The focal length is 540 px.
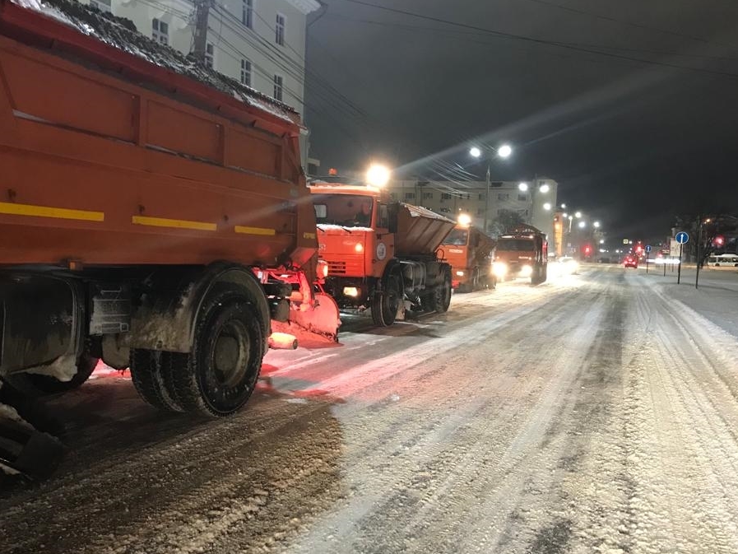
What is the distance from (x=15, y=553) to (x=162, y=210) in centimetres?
244

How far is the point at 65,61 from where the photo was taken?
3472 mm

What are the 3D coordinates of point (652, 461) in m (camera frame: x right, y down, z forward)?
(2.27, 1.48, 4.24)

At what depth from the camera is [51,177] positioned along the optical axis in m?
3.39

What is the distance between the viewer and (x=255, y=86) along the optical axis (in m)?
30.2

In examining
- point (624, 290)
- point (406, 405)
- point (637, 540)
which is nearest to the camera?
point (637, 540)

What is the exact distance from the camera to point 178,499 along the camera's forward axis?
3430mm

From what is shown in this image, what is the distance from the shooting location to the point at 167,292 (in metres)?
4.64

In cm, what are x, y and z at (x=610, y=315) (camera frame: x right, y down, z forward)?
(666, 107, 1465)

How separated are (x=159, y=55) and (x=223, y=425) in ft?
10.3

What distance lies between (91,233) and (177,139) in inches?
43.0

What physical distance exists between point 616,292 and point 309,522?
23222 millimetres

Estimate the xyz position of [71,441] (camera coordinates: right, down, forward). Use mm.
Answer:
(-2376, 1319, 4337)

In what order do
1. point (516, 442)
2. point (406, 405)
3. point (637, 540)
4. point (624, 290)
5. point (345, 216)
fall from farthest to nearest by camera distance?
1. point (624, 290)
2. point (345, 216)
3. point (406, 405)
4. point (516, 442)
5. point (637, 540)

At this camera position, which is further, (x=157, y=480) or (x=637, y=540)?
(x=157, y=480)

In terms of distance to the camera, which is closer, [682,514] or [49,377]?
[682,514]

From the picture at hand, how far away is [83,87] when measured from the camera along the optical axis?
11.9 feet

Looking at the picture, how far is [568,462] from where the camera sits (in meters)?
4.19

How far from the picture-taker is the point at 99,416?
16.3 ft

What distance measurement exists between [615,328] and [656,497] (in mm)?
9337

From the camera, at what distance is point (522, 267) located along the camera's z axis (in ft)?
97.5

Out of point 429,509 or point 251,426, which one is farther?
point 251,426

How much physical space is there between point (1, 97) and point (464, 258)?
19145 millimetres
